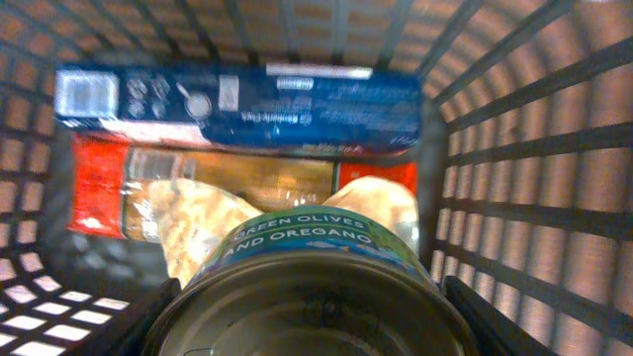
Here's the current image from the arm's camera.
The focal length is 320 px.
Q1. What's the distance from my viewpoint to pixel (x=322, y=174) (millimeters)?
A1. The camera is separated from pixel (x=322, y=174) by 270 millimeters.

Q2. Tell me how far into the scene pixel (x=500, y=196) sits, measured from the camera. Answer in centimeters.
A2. Seen from the camera, pixel (x=500, y=196) lies at a depth of 19.5 centimeters.

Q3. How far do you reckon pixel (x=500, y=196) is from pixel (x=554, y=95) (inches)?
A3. Straight-line distance, pixel (x=500, y=196) to pixel (x=554, y=95): 2.5 inches.

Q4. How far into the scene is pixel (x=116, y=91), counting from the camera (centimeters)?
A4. From the lens, pixel (x=116, y=91) is about 23.1 centimeters away.

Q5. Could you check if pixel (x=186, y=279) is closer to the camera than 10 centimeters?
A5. No.

